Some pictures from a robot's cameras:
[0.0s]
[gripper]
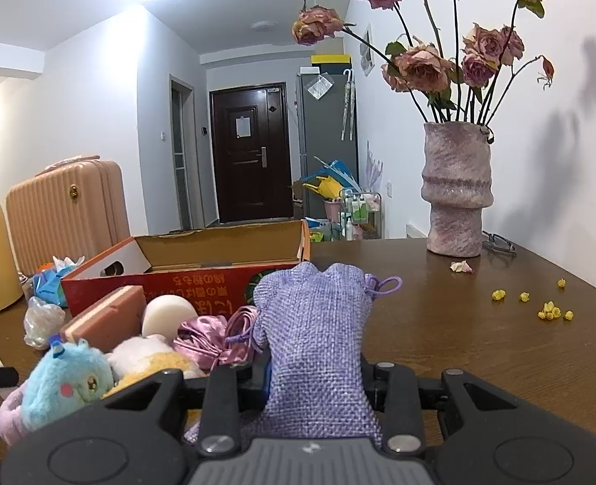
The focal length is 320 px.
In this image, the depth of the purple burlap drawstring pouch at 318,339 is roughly 10.7 centimetres.
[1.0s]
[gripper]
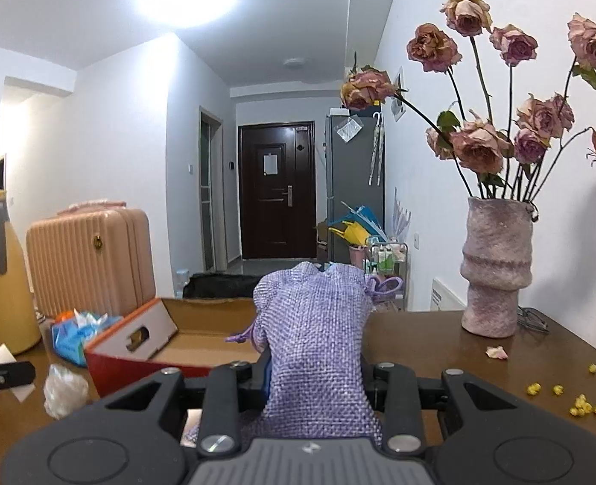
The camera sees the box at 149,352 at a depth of 44.9 centimetres.
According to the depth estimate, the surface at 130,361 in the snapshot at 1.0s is 30.8 centimetres from the camera.
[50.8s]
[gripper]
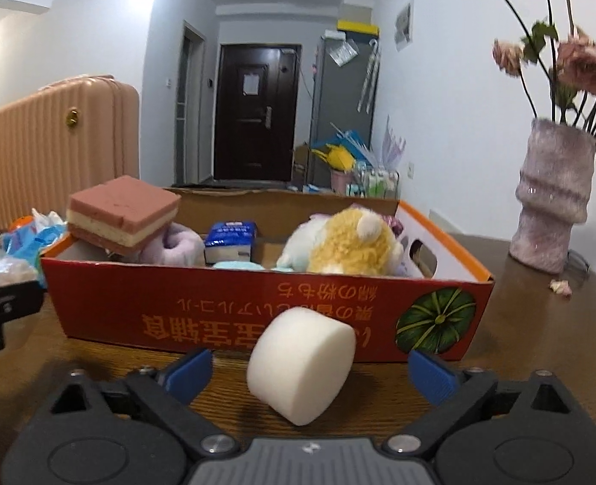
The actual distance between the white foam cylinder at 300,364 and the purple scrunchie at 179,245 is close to 16.6 centimetres.
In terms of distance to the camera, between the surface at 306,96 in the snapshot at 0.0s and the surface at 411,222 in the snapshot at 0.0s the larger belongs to the surface at 306,96 in the snapshot at 0.0s.
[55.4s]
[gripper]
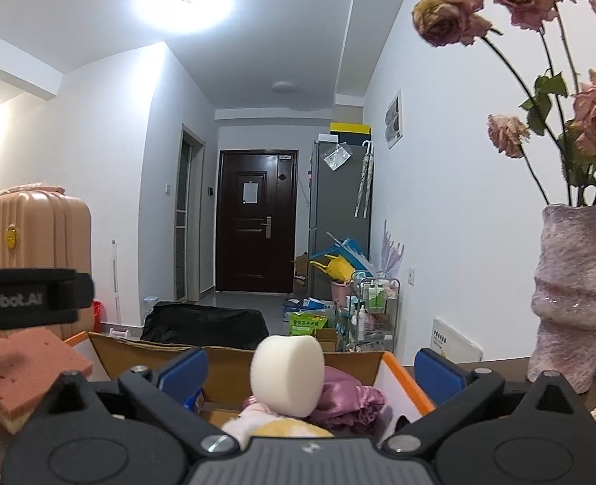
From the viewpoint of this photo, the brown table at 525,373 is 35.2 centimetres away.
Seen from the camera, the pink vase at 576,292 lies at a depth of 26.6 centimetres.
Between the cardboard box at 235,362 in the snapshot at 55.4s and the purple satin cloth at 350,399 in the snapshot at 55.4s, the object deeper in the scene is the cardboard box.
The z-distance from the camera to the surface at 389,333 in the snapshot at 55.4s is 189.5 centimetres.
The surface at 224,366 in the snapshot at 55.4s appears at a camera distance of 29.4 centimetres.
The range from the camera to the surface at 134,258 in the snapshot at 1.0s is 60.0 centimetres.
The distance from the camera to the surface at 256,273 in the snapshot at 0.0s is 33.1 centimetres.
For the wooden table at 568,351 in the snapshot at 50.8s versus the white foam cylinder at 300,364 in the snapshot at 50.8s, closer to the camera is the white foam cylinder.
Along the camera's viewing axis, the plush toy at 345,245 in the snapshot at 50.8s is 22.2 centimetres out.
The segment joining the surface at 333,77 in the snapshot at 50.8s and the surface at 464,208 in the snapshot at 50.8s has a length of 212.4 centimetres.
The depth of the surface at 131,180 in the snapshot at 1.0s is 275.8 centimetres.
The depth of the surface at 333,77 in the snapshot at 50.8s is 267.5 centimetres.
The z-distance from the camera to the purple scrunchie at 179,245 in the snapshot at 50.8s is 25.6 centimetres.
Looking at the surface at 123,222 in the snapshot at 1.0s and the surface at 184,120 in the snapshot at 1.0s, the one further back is the surface at 184,120 in the snapshot at 1.0s.
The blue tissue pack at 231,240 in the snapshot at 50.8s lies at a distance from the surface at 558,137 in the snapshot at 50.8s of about 49.1 centimetres.
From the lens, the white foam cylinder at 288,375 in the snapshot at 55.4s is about 19.6 centimetres away.
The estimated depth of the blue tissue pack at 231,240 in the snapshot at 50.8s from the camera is 34.7 centimetres.
